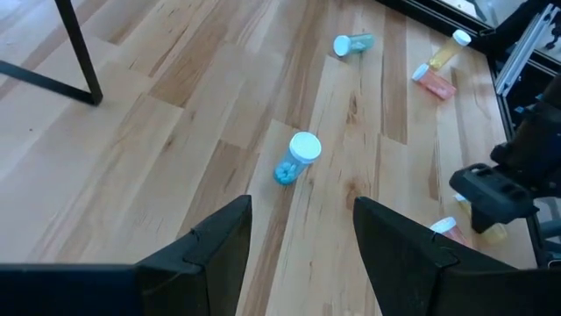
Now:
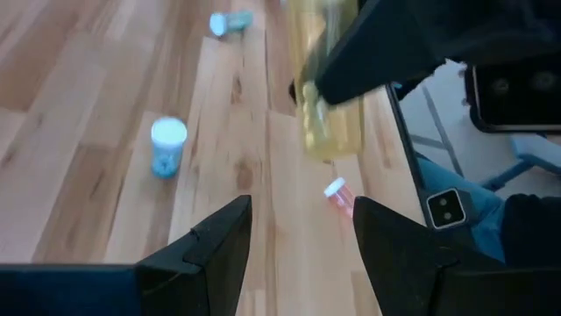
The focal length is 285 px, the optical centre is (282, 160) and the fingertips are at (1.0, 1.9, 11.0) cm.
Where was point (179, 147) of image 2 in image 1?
[310, 160]
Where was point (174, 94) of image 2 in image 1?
[297, 107]
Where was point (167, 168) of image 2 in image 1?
[288, 175]
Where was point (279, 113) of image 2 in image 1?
[390, 138]
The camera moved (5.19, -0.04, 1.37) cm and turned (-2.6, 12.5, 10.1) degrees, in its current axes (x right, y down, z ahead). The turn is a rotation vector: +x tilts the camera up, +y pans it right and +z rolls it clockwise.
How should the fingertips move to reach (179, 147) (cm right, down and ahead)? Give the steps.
Match in image 1: (310, 160)
Lens distortion: small
Without the rotation = (310, 160) rotated by (2.6, -12.5, -10.1) degrees = (246, 148)
Parallax in x = 246 - 179 = 67 px
Pixels from centre = 246 - 282 = -36 px
Depth = (focal length * move right - pixels from centre * move ahead) / parallax = (285 * 5.19 - (-36) * 1.37) / 67 = (1479.15 - (-49.32)) / 67 = 1528.47 / 67 = 22.8 cm
Right of the camera = (x - centre x) * depth / focal length = (179 - 282) * 22.8 / 285 = -8.2 cm
Down from the camera = (y - centre y) * depth / focal length = (147 - 160) * 22.8 / 285 = -1.0 cm
From the fingertips = (right, down, depth) - fingertips = (-8.2, -1.0, 22.8) - (1.0, 1.9, 11.0) = (-9.2, -2.9, 11.8) cm
Between the fingers? no
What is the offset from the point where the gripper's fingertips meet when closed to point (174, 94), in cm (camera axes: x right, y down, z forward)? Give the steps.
Match in image 1: (297, 107)
Lens distortion: small
Without the rotation = (297, 107) rotated by (2.6, -12.5, -10.1) degrees = (223, 96)
Parallax in x = 223 - 174 = 49 px
Pixels from centre = 223 - 282 = -59 px
Depth = (focal length * move right - pixels from centre * move ahead) / parallax = (285 * 5.19 - (-59) * 1.37) / 49 = (1479.15 - (-80.83)) / 49 = 1559.98 / 49 = 31.8 cm
Right of the camera = (x - centre x) * depth / focal length = (174 - 282) * 31.8 / 285 = -12.1 cm
Down from the camera = (y - centre y) * depth / focal length = (94 - 160) * 31.8 / 285 = -7.4 cm
From the fingertips = (right, down, depth) - fingertips = (-12.1, -7.4, 31.8) - (1.0, 1.9, 11.0) = (-13.1, -9.3, 20.8) cm
Between the fingers? no
